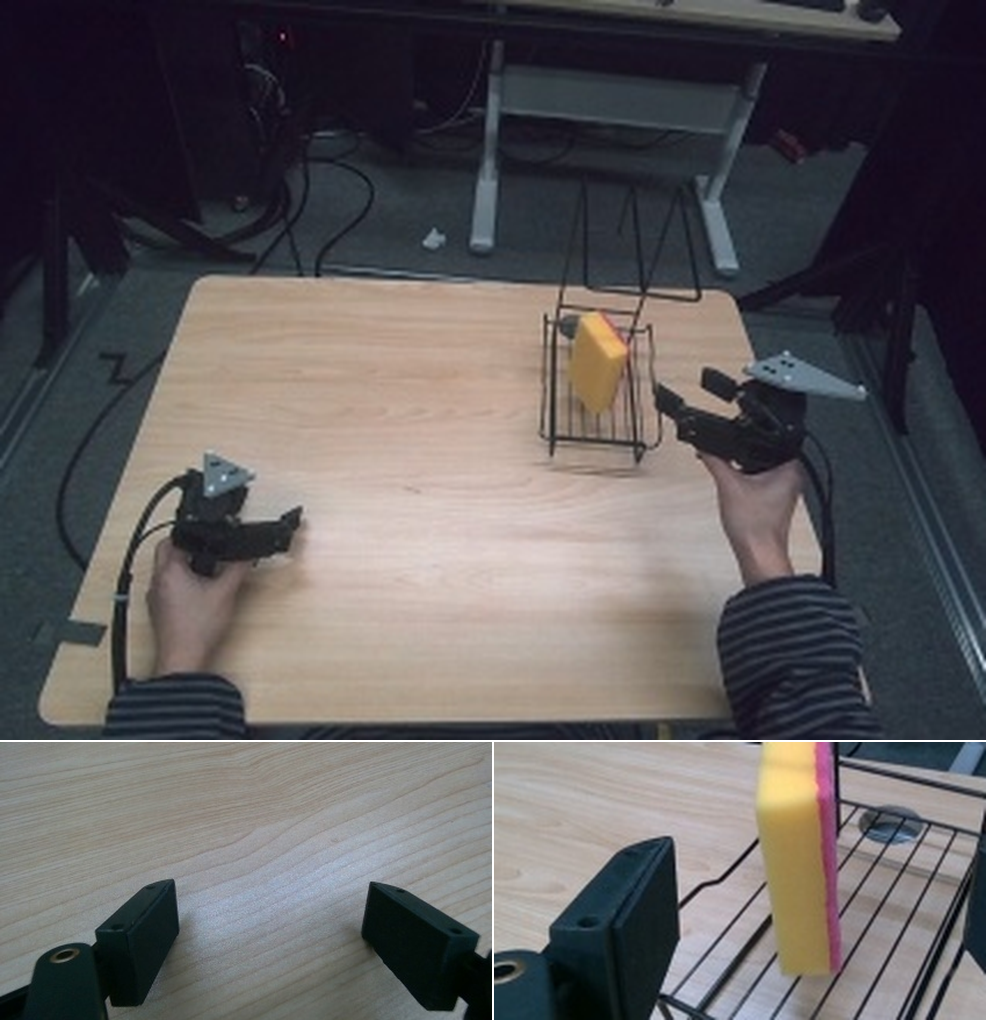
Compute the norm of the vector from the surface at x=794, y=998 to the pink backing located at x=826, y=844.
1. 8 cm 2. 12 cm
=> 2
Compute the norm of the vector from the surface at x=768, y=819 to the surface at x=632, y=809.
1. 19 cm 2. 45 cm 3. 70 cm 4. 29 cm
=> 4
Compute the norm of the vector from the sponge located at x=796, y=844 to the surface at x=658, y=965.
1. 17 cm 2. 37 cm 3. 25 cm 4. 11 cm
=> 4
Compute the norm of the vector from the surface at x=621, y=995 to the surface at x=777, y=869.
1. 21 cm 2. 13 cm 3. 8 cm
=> 2
